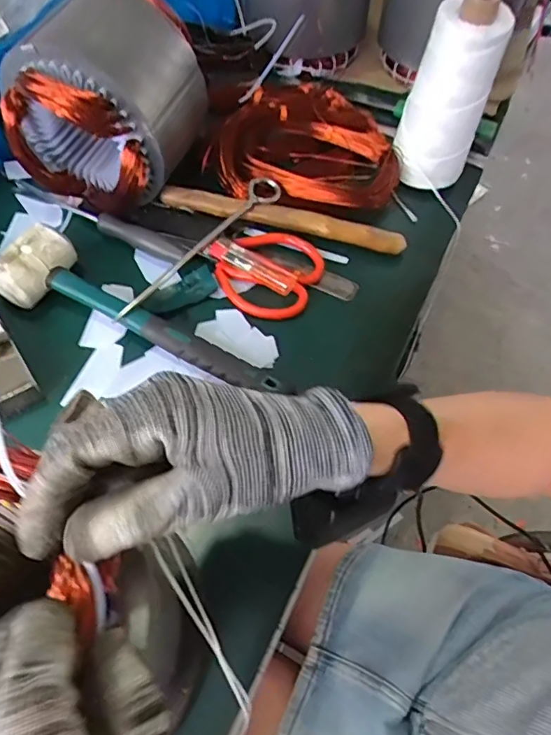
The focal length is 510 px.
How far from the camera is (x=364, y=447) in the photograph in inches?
9.11

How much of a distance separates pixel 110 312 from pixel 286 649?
424mm

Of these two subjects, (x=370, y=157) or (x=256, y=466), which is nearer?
(x=256, y=466)

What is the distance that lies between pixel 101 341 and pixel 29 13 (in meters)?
0.359

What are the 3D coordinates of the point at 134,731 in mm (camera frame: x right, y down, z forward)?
(-49, 128, 174)

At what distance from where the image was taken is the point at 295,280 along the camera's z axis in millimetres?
482

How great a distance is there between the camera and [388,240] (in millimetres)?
506

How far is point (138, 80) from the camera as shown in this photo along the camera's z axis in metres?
0.430

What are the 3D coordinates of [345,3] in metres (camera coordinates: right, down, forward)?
(0.076, -0.393, 0.570)

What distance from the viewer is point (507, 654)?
1.320ft

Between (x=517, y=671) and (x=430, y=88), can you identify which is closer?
(x=517, y=671)

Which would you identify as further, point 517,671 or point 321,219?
point 321,219

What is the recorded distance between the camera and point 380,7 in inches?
23.23

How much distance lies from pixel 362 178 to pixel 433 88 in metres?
0.100

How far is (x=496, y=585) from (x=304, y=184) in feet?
1.476

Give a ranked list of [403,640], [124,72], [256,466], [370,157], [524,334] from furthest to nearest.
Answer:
1. [524,334]
2. [370,157]
3. [403,640]
4. [124,72]
5. [256,466]

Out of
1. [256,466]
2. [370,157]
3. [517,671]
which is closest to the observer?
[256,466]

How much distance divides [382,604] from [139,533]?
0.389 metres

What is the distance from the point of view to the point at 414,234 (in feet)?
1.711

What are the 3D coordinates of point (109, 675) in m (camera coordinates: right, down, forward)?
(-0.059, 0.110, 0.178)

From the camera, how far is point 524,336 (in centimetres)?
121.1

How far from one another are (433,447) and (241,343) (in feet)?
0.756

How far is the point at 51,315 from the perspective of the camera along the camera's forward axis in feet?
1.514
